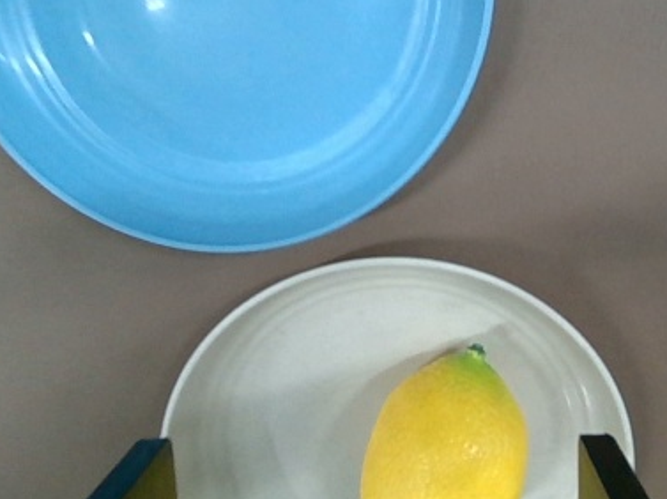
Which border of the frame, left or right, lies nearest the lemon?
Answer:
right
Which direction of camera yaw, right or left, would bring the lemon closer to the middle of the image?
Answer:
right
